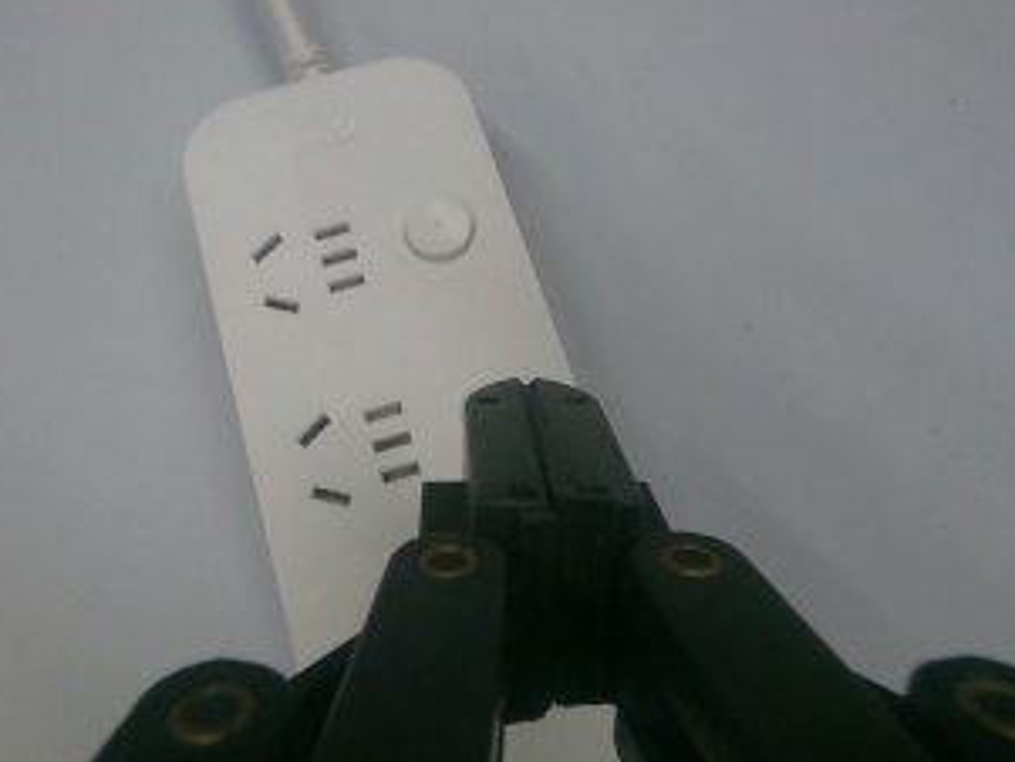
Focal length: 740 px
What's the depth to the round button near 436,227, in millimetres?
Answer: 154
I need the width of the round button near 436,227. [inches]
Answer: 0.6
